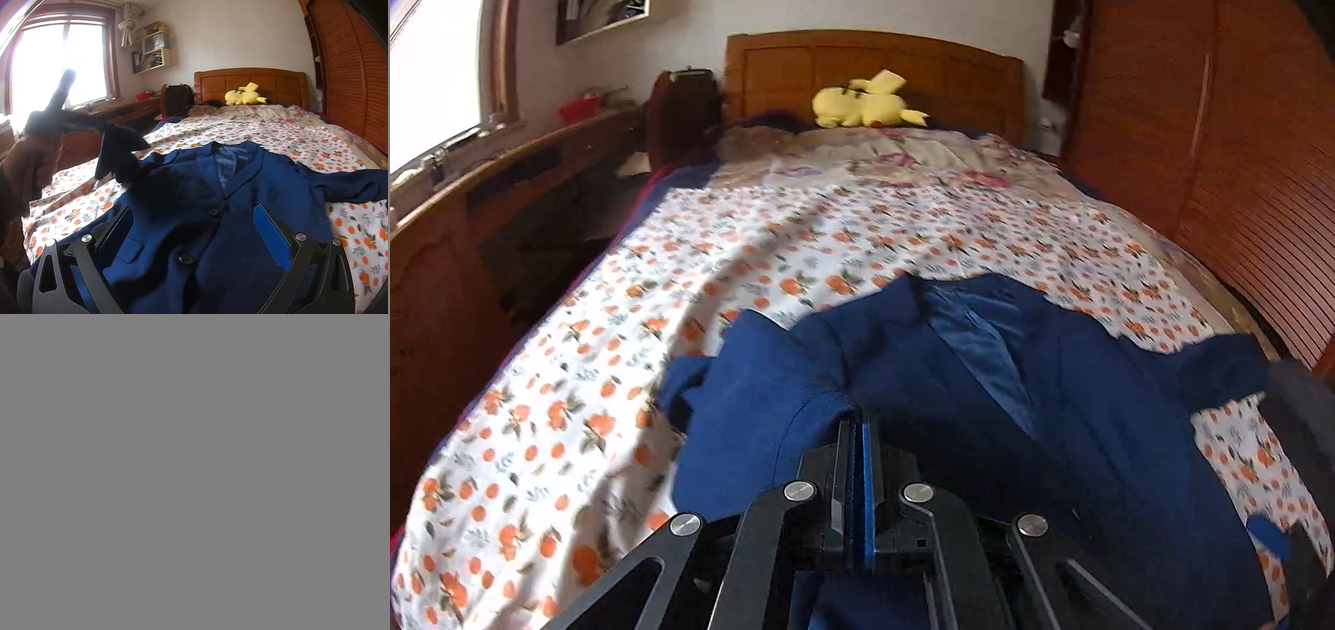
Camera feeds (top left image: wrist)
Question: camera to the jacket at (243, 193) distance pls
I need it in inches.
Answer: About 12.2 in.

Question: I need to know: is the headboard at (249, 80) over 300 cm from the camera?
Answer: No.

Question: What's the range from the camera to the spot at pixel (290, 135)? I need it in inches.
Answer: About 25.4 in.

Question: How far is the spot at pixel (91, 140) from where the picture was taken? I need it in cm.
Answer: About 103.7 cm.

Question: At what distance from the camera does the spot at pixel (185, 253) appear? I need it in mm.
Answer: About 189 mm.

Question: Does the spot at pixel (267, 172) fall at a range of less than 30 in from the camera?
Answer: Yes.

